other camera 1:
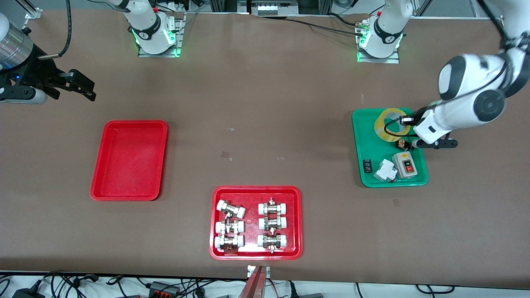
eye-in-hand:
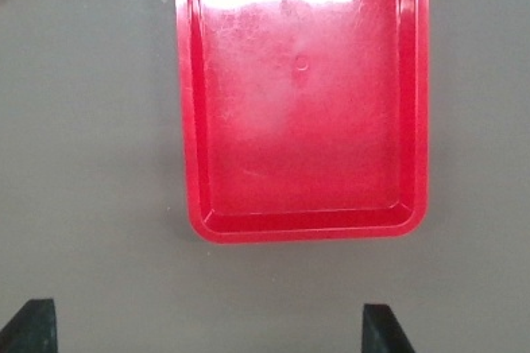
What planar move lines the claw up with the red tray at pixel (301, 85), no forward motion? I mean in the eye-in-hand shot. 7.4 centimeters to the right / 5.4 centimeters up
